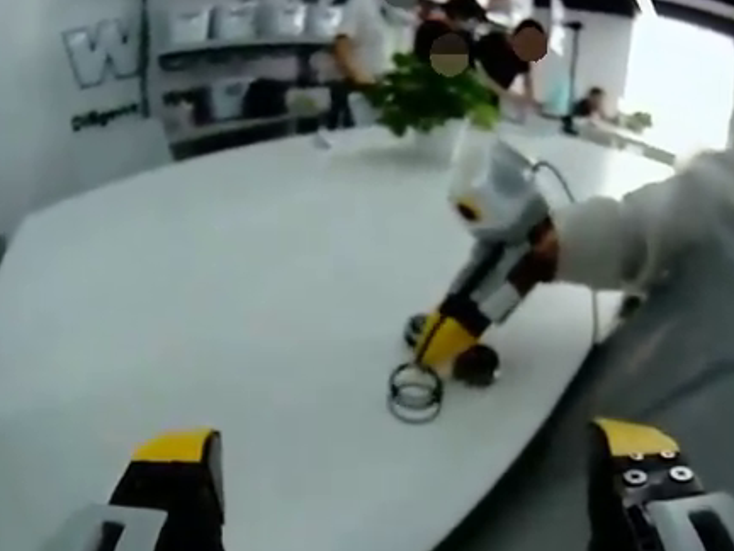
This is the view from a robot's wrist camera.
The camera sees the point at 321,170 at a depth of 87cm.
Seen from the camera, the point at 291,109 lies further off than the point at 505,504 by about 214cm.
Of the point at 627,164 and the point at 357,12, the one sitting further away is the point at 357,12.
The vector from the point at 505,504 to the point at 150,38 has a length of 232cm.
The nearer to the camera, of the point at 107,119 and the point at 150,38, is the point at 150,38.
